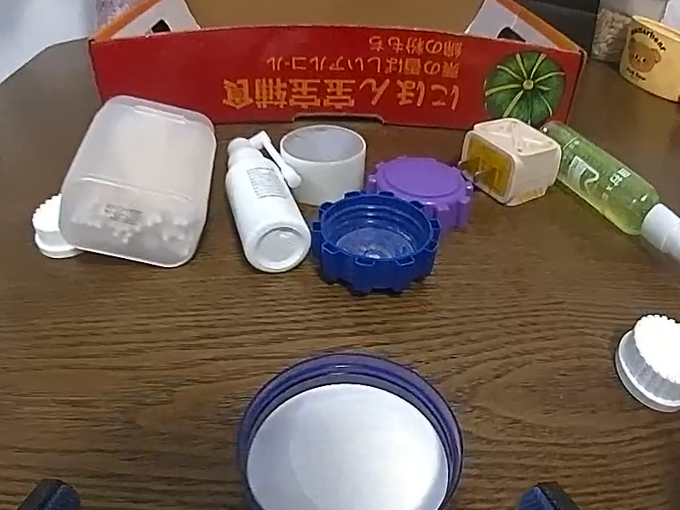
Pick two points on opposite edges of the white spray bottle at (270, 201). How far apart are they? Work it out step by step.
Physical span ~ 2.8 cm
Edge pixels: (231, 212), (294, 196)
Span in the image = sqrt((294 - 231)**2 + (212 - 196)**2) = 65 px
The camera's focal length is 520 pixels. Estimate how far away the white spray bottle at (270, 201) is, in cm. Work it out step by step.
Depth = focal length * physical span / span in the image = 520 * 2.8 / 65 = 22.4 cm
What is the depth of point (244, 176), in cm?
22.5
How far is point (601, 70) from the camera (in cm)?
46.0
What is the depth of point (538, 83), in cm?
28.2
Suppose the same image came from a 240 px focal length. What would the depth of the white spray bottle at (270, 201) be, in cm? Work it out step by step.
Depth = focal length * physical span / span in the image = 240 * 2.8 / 65 = 10.3 cm
